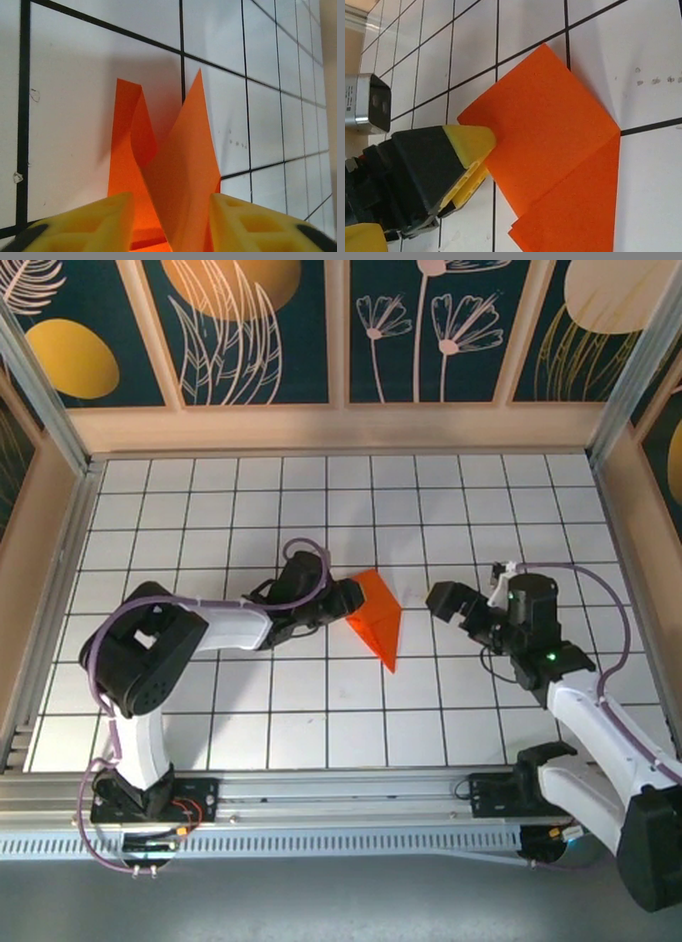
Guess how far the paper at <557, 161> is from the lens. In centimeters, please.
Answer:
From the viewpoint of this photo, the paper at <557, 161> is 25.5 centimeters away.
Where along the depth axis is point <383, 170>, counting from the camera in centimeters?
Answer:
The picture puts point <383, 170> at a depth of 24.6 centimeters.
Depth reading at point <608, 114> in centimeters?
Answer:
From the viewpoint of this photo, point <608, 114> is 24.3 centimeters away.
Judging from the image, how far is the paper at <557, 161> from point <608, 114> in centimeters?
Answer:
The segment joining the paper at <557, 161> and point <608, 114> has a length of 5.0 centimeters.
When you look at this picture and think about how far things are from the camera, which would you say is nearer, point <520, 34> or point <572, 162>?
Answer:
The nearer to the camera, of point <520, 34> and point <572, 162>, is point <572, 162>.
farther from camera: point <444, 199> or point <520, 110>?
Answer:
Seen from the camera, of point <444, 199> and point <520, 110> the further one is point <520, 110>.
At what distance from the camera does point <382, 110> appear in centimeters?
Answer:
The z-distance from the camera to point <382, 110> is 29.7 centimeters.
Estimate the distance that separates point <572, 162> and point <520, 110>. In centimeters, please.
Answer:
The 3D distance between point <572, 162> and point <520, 110> comes to 6.0 centimeters.
